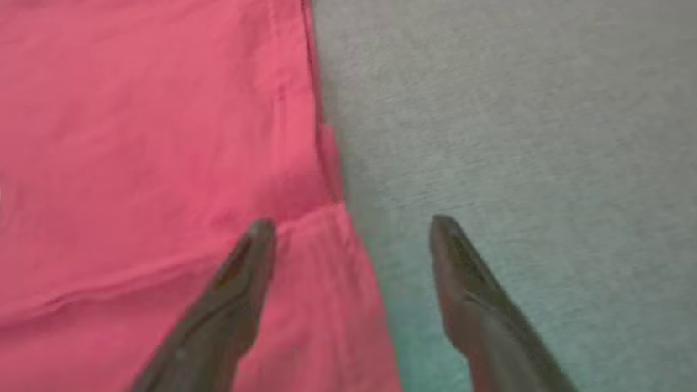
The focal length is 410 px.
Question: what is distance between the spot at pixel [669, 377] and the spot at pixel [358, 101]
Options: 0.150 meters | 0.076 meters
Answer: 0.150 meters

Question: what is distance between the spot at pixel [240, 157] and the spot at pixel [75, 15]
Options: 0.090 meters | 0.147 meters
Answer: 0.147 meters

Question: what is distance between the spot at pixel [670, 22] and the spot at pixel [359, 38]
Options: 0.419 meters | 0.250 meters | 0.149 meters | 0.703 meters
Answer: 0.149 meters

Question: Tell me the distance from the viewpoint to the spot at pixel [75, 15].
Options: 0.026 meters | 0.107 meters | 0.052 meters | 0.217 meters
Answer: 0.217 meters

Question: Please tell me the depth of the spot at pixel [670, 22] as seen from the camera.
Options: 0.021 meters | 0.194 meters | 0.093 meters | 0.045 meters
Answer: 0.194 meters

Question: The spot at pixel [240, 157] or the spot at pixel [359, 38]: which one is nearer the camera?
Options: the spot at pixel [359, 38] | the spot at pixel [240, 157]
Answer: the spot at pixel [240, 157]

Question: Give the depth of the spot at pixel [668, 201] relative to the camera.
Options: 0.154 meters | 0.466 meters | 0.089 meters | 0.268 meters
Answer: 0.154 meters

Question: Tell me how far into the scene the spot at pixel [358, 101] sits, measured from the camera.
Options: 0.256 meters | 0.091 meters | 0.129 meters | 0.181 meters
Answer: 0.181 meters

